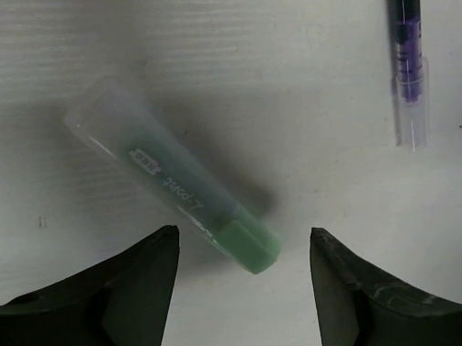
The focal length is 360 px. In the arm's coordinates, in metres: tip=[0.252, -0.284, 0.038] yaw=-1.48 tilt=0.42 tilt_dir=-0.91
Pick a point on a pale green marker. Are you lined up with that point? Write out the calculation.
Pale green marker: at (110, 119)
Spot straight below the gripper: (234, 216)
Offset right in the picture ≈ -0.040 m
Offset up in the picture ≈ 0.048 m
Picture right, in the arm's axes = (cos(yaw), sin(yaw)) = (cos(-1.48), sin(-1.48)) = (0.091, -0.996)
Picture up, in the arm's axes = (-sin(yaw), cos(yaw)) = (0.996, 0.091)
Move = offset right × picture right + offset up × picture up = -0.040 × (0.091, -0.996) + 0.048 × (0.996, 0.091) = (0.044, 0.044) m
Target = tip + move = (0.252, -0.284) + (0.044, 0.044) = (0.296, -0.240) m
Distance to move = √(0.044² + 0.044²) = 0.062 m
Lined up (within 0.02 m)? 0.062 ≥ 0.02, so no
